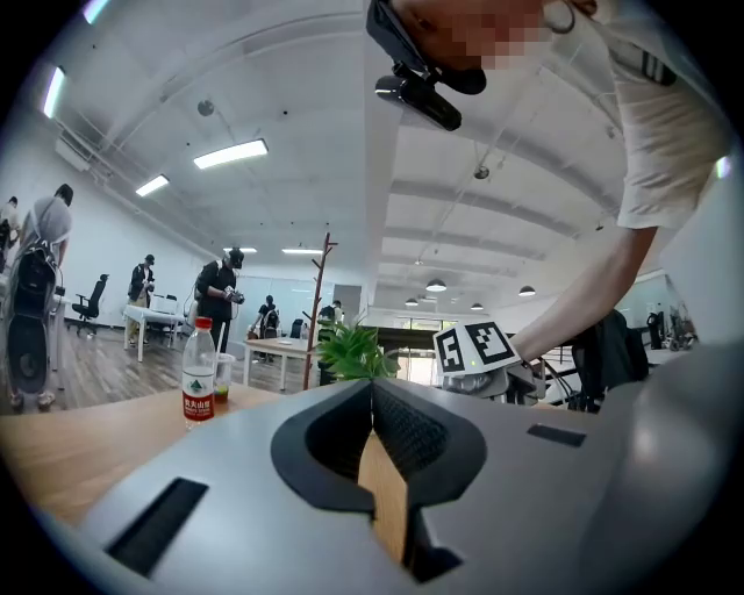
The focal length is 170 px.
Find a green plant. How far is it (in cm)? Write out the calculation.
Pixel: (353, 350)
Edges: (316, 352), (383, 352)
Apparent span = 383 − 316 = 67 px
Physical span ≈ 16.5 cm
Depth = focal length × physical span ÷ apparent span = 170 × 16.5 ÷ 67 = 41.9 cm
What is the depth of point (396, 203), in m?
3.84
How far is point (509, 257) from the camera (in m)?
5.09
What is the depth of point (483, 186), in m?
2.89
